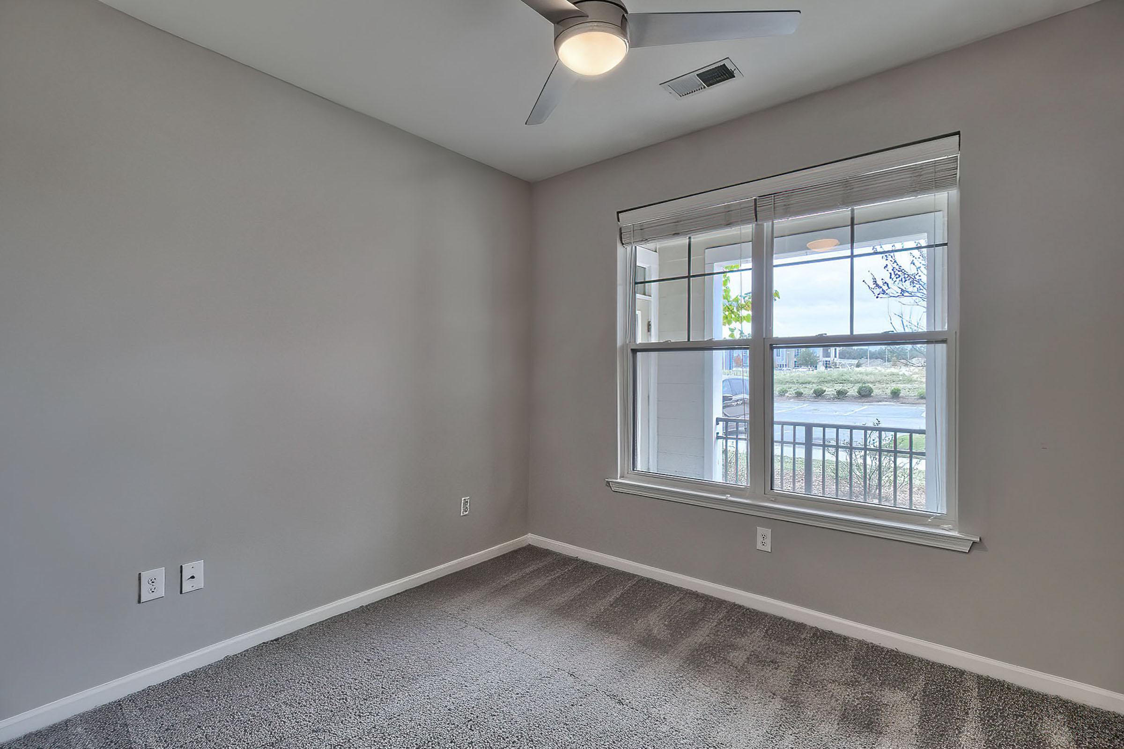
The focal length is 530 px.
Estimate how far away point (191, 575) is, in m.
2.182
